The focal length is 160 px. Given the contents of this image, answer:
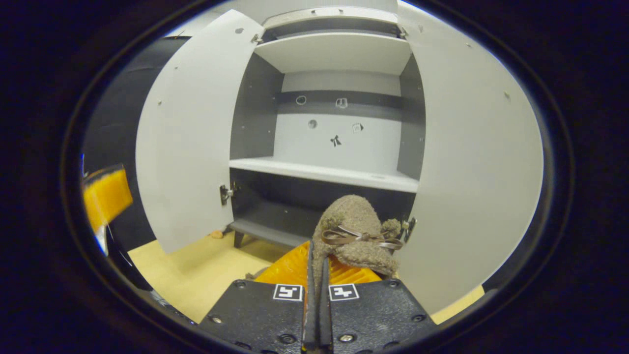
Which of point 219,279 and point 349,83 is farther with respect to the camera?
point 349,83

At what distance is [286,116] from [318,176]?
433 millimetres

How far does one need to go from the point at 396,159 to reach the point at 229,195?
0.559 metres

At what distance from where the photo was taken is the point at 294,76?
1.787 ft

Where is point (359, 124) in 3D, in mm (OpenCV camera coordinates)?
(162, -236, 528)

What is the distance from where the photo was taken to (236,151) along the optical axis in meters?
0.413

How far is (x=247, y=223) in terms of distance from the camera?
0.409 meters

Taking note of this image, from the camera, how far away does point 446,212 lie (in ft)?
0.501

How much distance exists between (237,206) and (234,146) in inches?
7.93

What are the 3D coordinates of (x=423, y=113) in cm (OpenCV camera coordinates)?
(23.2, -16.4, 24.7)

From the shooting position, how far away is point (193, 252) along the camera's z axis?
34.1cm

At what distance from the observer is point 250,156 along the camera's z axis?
49.0cm

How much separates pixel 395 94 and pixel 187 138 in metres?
0.668

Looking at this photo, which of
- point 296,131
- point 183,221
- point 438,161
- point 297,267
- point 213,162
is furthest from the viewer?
point 296,131

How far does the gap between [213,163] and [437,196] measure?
46.5cm

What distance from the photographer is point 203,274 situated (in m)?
0.268

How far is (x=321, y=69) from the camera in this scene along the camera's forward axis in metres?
0.493

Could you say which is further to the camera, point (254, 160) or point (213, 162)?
point (254, 160)

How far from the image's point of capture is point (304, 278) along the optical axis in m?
0.082

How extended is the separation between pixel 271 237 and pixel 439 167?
39.2 centimetres

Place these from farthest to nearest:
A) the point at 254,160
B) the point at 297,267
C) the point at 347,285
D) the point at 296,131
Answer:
1. the point at 296,131
2. the point at 254,160
3. the point at 297,267
4. the point at 347,285

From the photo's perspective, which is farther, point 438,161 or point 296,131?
point 296,131

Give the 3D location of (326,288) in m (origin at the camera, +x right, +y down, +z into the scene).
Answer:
(0.006, 0.067, 0.067)
